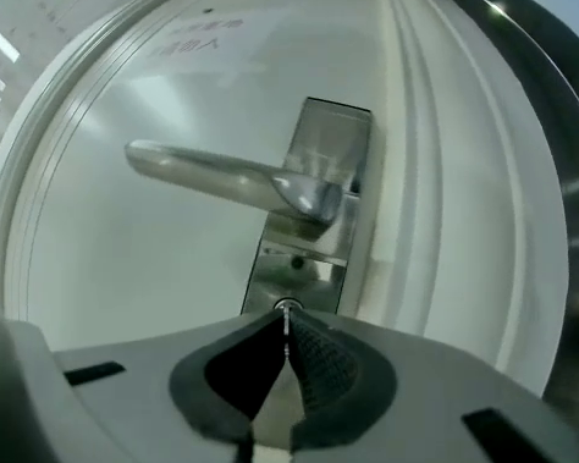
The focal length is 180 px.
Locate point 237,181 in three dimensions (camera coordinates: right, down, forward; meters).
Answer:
(-0.024, -0.023, 0.083)

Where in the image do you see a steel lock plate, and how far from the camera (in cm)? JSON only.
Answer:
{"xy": [325, 143], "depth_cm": 14.7}

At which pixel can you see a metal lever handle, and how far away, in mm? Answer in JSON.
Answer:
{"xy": [226, 175], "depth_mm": 83}

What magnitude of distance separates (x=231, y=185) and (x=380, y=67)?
253 mm

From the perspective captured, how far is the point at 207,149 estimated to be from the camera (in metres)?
0.161

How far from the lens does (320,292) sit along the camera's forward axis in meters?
0.120

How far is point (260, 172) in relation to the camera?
80 millimetres

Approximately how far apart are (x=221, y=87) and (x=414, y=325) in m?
0.290

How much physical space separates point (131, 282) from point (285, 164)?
0.183m

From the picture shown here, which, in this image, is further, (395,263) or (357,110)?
(357,110)

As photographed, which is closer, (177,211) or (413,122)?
(413,122)

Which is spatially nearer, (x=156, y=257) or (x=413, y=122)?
(x=413, y=122)

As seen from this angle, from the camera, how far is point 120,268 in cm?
14.5

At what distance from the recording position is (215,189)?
3.48 inches

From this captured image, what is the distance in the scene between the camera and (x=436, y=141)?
0.111 metres

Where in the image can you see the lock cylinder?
(286, 308)

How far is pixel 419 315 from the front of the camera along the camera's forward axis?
92 mm

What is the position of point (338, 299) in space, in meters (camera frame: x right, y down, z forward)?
(0.033, 0.047, 0.120)

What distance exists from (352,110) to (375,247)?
13.3 centimetres

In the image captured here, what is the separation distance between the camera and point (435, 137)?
112 mm
